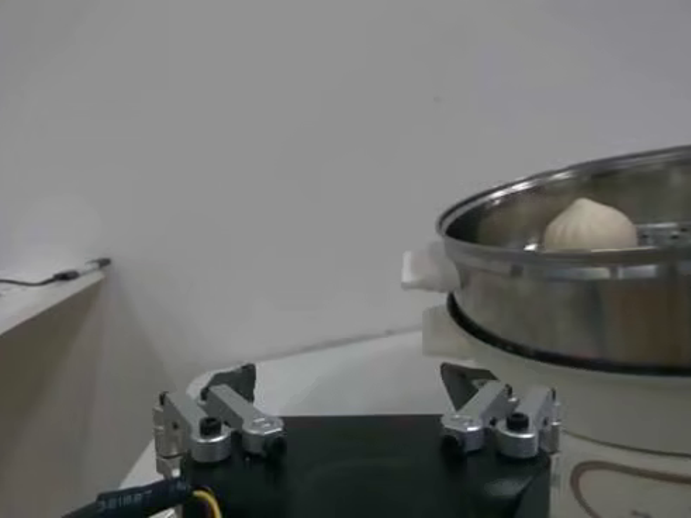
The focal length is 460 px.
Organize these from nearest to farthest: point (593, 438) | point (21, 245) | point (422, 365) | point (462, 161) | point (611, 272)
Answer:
point (611, 272)
point (593, 438)
point (422, 365)
point (462, 161)
point (21, 245)

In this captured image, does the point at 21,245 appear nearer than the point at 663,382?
No

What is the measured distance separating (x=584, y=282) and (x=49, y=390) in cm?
85.8

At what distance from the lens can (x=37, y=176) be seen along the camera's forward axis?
0.686 metres

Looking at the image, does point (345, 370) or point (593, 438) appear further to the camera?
point (345, 370)

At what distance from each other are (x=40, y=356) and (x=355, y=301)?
54.9 centimetres

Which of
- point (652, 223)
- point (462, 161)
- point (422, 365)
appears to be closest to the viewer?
point (652, 223)

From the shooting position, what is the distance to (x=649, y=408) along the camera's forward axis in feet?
0.869

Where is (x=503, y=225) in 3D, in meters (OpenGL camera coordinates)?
(0.156, 0.033, -0.467)

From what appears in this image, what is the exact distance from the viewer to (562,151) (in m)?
0.648

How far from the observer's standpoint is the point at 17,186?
0.691 m

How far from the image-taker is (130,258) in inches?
28.03

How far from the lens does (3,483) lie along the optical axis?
83.0 centimetres

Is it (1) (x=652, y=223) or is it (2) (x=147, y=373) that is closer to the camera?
(1) (x=652, y=223)

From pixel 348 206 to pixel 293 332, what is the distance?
219 millimetres

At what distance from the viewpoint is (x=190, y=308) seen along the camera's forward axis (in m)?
0.729

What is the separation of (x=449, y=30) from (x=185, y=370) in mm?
648

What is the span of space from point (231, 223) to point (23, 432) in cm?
56.2

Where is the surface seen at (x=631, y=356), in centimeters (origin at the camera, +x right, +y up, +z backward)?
(15.5, -5.3, -25.7)

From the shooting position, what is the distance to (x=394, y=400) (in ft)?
1.808

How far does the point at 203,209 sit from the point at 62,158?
22.8 cm

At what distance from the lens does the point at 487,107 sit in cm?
63.7

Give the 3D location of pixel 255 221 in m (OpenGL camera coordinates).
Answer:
(-0.136, 0.056, -0.691)
